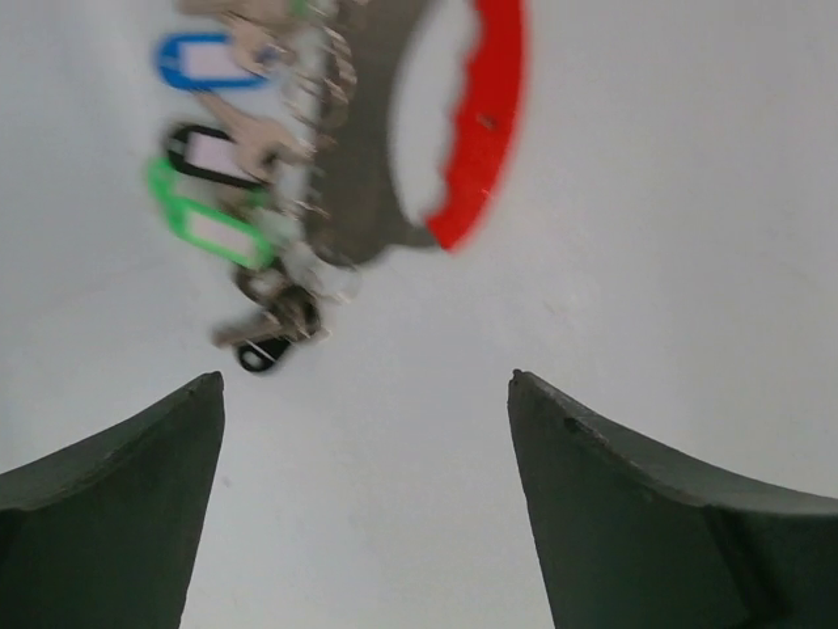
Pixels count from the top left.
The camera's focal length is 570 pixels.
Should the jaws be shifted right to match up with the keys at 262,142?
Nope
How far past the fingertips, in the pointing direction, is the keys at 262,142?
Approximately 136 mm.
